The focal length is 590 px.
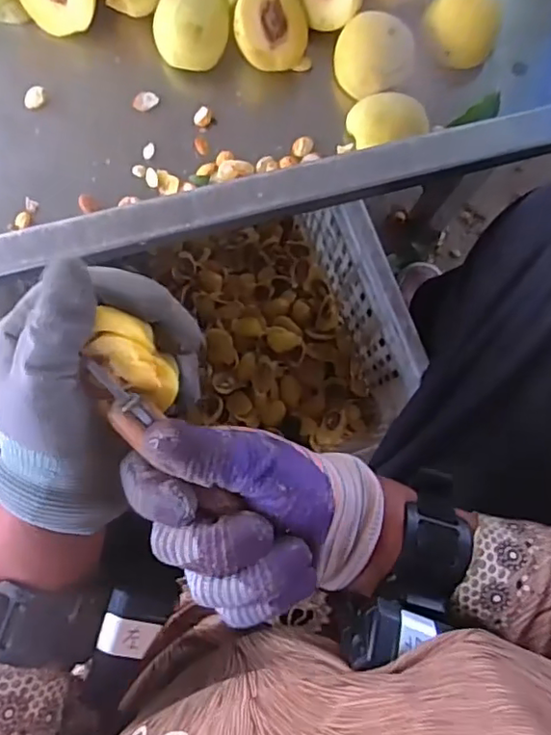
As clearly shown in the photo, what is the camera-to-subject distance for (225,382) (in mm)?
732

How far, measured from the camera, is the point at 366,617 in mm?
287

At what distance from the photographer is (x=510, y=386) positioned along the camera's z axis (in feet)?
1.244

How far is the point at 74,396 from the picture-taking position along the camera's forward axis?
0.255 meters

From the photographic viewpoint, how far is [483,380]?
0.390 metres

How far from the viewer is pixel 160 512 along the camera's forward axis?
0.264 metres

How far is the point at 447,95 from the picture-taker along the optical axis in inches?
18.34

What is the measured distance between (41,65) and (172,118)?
10.8 cm

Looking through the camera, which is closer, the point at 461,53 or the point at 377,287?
the point at 461,53

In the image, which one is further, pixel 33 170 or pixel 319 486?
pixel 33 170

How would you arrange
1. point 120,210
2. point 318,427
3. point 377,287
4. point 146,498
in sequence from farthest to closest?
point 318,427, point 377,287, point 120,210, point 146,498

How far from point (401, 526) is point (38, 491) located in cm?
18.0

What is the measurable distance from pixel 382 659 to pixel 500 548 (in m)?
0.087

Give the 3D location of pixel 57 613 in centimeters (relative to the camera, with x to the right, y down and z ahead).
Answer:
(-10.6, 12.0, 28.2)

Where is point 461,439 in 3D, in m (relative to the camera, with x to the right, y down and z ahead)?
(0.127, 0.049, 0.401)

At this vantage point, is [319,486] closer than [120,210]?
Yes

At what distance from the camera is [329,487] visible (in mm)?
282

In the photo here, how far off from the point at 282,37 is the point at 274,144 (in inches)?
2.81

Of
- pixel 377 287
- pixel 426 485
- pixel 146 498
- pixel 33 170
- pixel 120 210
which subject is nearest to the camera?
pixel 146 498

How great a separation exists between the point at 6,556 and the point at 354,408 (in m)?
0.547

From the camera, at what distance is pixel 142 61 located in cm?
45.5

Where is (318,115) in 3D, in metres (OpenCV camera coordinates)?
(0.032, -0.191, 0.452)

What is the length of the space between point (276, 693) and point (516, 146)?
13.95 inches
